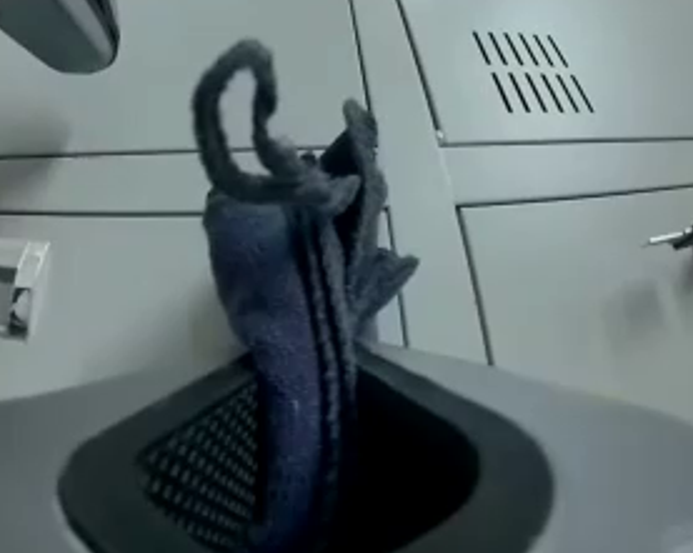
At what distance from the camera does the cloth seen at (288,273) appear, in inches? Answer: 3.7 inches.
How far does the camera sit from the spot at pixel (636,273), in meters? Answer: 0.157 meters.
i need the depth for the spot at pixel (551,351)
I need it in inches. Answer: 5.7 inches.
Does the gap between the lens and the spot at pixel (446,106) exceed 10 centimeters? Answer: Yep.
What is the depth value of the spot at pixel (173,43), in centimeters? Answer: 16.7 centimeters.
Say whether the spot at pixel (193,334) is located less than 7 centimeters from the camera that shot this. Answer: Nope.
